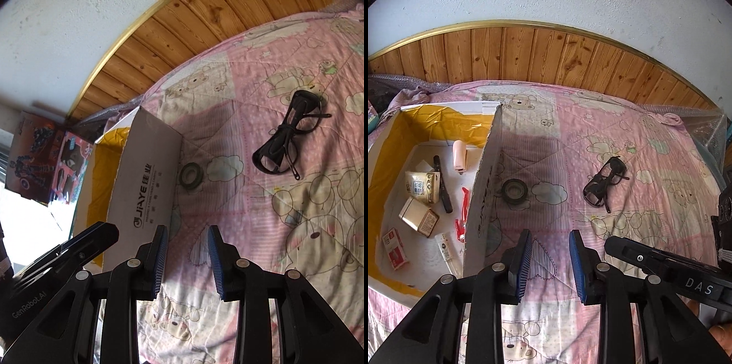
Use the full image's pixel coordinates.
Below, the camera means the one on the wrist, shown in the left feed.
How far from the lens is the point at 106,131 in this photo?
2.060ft

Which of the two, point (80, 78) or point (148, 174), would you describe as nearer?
point (148, 174)

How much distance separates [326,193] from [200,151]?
0.23 metres

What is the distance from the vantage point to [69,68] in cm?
44.5

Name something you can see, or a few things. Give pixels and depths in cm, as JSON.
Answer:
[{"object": "cardboard box", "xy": [145, 190], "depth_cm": 27.9}, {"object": "pink quilt", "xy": [327, 196], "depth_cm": 15.2}, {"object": "tape roll", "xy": [191, 175], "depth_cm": 31.1}]

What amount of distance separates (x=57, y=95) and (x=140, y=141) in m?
0.67

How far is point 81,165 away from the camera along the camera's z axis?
64.2cm

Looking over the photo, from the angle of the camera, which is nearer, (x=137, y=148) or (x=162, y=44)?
(x=137, y=148)

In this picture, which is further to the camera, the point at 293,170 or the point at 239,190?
the point at 239,190

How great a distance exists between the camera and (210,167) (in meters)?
0.29

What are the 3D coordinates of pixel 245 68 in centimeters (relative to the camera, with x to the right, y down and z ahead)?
(14.0, -25.4, 30.6)

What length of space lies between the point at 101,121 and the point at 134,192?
633mm

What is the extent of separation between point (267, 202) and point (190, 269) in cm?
15.8

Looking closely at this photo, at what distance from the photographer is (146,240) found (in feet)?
0.88

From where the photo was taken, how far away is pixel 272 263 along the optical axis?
0.573 feet

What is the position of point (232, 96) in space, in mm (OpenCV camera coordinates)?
(100, -173, 307)

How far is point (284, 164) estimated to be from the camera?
0.669 feet

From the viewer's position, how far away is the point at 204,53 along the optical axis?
0.40 meters
